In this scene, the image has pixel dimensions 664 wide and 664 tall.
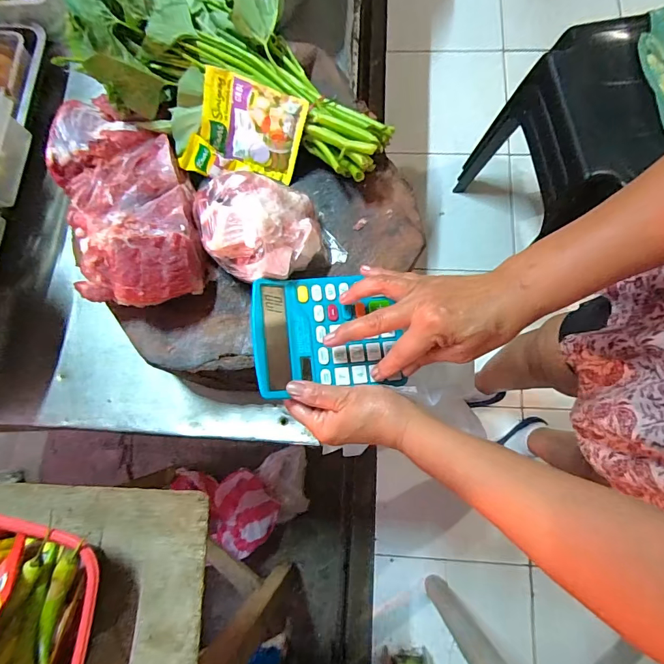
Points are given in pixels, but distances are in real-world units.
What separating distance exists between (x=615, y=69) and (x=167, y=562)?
1.02 metres

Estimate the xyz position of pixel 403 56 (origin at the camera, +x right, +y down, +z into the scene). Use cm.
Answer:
(24.2, -93.3, 140.6)

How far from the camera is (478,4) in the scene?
4.619 feet

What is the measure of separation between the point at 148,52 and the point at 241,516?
3.254 ft

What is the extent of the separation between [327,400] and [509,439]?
0.87m

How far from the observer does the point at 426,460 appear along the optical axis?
34.5 centimetres

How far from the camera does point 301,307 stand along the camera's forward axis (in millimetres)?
412

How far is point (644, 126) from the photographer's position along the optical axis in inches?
29.00

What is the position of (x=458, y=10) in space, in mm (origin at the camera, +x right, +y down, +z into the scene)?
(429, -1085, 1403)

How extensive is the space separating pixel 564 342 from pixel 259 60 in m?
0.47

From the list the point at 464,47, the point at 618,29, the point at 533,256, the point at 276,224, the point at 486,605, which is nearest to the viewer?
the point at 533,256

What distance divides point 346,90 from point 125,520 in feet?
1.72

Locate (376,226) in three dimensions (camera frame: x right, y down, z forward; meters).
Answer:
(0.049, -0.117, 0.459)

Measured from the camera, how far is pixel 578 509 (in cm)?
27.4

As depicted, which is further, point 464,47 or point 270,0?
point 464,47

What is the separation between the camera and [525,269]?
1.126 ft

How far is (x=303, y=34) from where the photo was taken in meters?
0.64

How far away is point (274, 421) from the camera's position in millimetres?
515

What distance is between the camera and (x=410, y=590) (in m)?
1.03

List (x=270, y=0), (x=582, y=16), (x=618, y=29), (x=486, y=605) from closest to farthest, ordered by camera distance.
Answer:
(x=270, y=0)
(x=618, y=29)
(x=486, y=605)
(x=582, y=16)

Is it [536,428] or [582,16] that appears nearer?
[536,428]

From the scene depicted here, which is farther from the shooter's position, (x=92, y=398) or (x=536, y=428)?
(x=536, y=428)

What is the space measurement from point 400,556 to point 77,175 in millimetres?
1066
